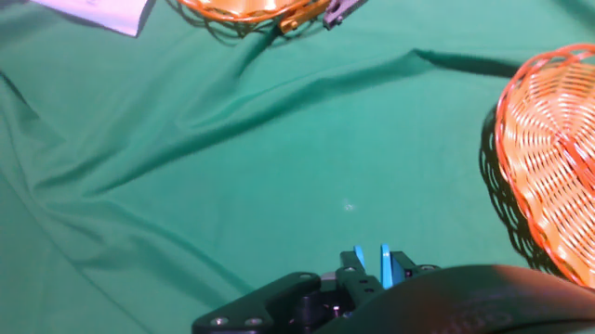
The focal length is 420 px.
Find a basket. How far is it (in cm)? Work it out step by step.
Location: (544, 131)
Edge pixels: (544, 53), (544, 250)
Span in the image = 250 - 53 = 197 px
True span ~ 14.9 cm
Depth = focal length * true span / span in the image = 420 * 14.9 / 197 = 31.8 cm
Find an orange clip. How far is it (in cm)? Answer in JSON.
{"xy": [288, 24], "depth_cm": 38.4}
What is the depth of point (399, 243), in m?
0.345
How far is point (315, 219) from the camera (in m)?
0.355
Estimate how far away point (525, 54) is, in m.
0.343
